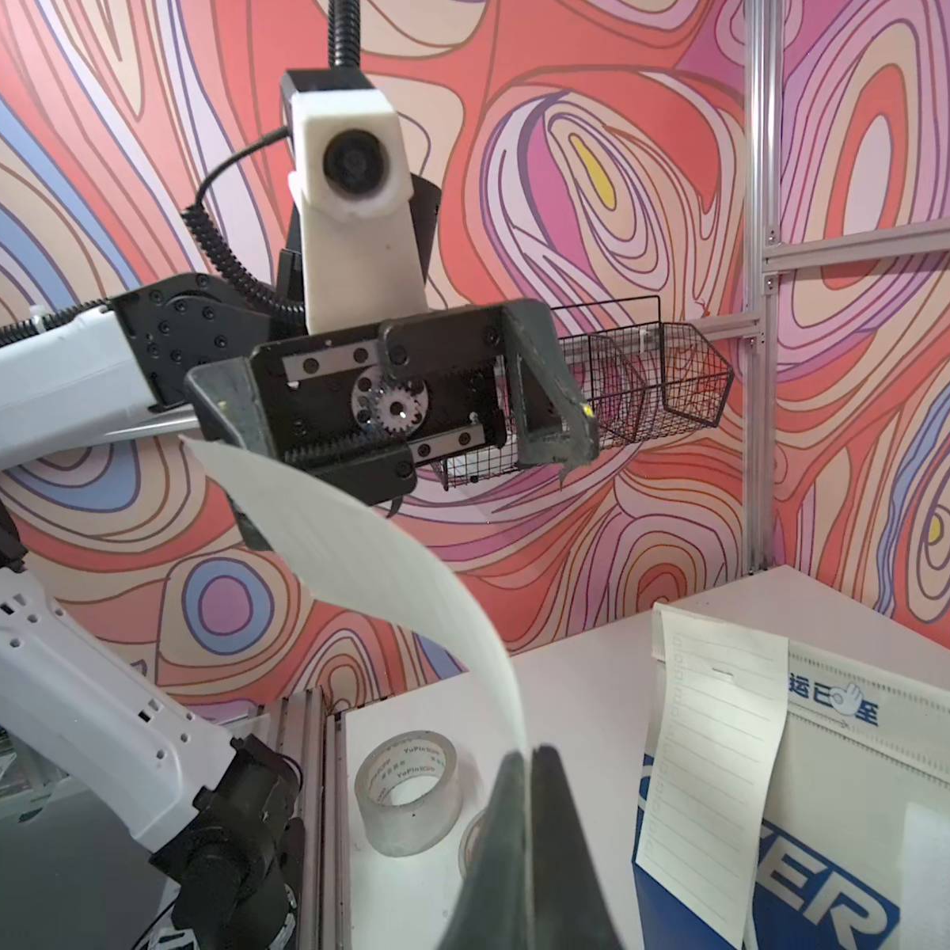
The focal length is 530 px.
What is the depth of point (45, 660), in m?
0.334
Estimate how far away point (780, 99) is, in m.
0.756
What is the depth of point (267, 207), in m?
0.589
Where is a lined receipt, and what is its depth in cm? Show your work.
Position in the image: (728, 664)
Edge pixels: (652, 772), (770, 781)
Size in the image = √((770 - 652)² + (781 - 772)²) = 118 px
Real size ≈ 6.9 cm
Depth = focal length · real size / size in the image = 530 · 6.9 / 118 = 31.0 cm
